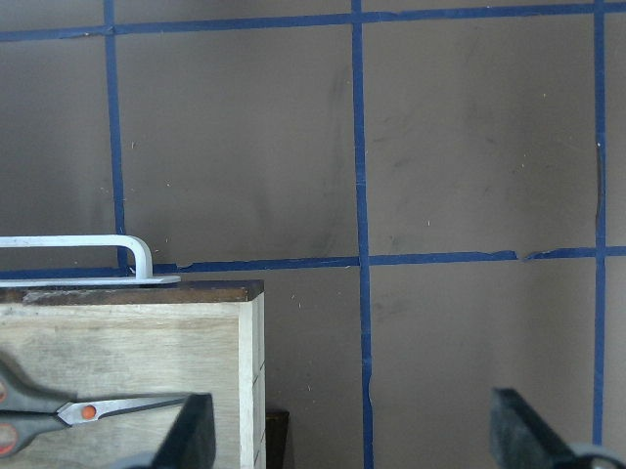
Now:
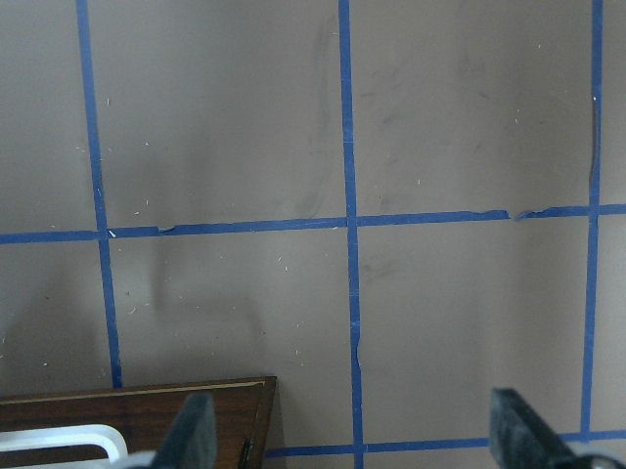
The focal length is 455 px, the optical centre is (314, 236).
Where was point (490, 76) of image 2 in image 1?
[497, 123]
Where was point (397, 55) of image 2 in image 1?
[408, 103]
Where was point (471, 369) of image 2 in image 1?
[482, 408]
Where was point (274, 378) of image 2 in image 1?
[287, 414]
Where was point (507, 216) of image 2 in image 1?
[515, 257]
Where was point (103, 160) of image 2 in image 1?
[126, 200]
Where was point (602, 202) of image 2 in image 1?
[608, 244]
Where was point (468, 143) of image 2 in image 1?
[476, 186]
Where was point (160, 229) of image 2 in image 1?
[179, 266]
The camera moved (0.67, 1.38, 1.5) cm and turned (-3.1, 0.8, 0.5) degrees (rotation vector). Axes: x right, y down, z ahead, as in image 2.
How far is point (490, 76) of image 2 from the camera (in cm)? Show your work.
In image 1: (497, 123)
Lens distortion: small
With the camera's turn undone = (497, 123) rotated by (3.1, -0.8, -0.5) degrees = (491, 96)
Parallax in y = 96 - 76 = 20 px
Pixels from centre = 96 - 236 = -140 px
Depth = (focal length · move down - pixels from centre · move ahead) / parallax = (455 · 1.38 - (-140) · 1.5) / 20 = (627.9 - (-210)) / 20 = 837.9 / 20 = 41.9 cm
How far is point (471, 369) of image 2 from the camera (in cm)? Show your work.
In image 1: (482, 408)
Lens distortion: small
With the camera's turn undone = (482, 408) rotated by (3.1, -0.8, -0.5) degrees = (473, 378)
Parallax in y = 378 - 369 = 9 px, too small to triangulate
Depth ≈ 46.5 cm
